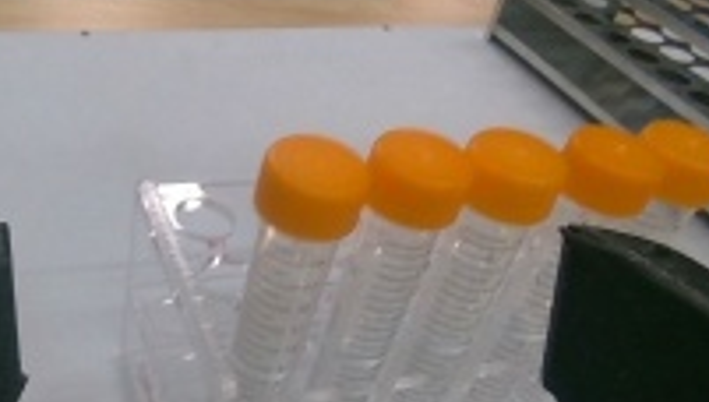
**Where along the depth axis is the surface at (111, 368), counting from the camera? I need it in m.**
About 0.243 meters.

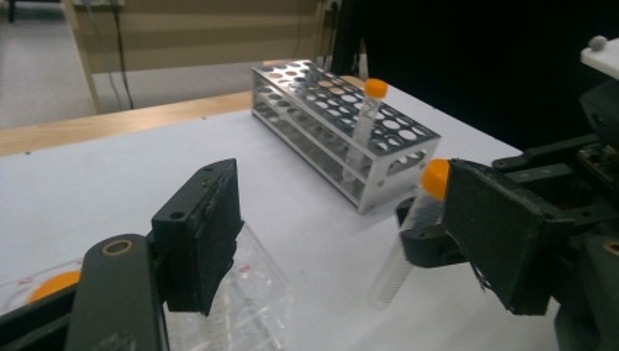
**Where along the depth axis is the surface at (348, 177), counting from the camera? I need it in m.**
About 0.338 meters.

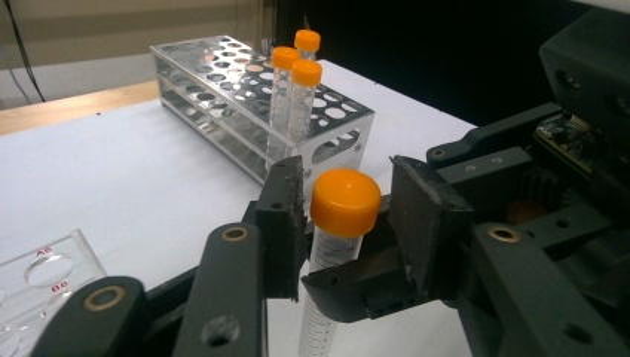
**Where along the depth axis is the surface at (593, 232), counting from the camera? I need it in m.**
About 0.091 meters.

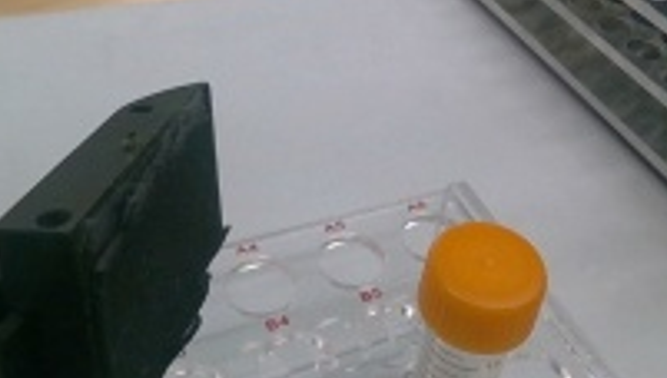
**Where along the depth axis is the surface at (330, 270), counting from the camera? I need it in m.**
About 0.189 meters.

